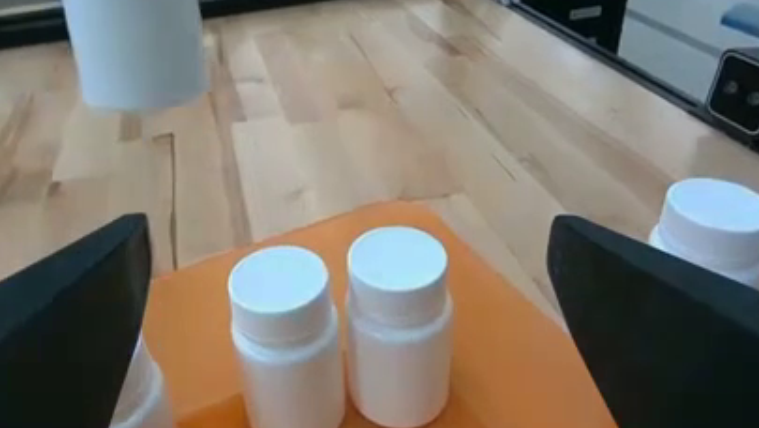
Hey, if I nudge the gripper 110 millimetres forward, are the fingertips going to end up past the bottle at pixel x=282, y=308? Yep.
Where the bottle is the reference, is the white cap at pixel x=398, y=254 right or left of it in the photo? Right.
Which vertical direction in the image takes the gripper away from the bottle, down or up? Up.
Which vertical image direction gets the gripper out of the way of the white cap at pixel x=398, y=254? Up.
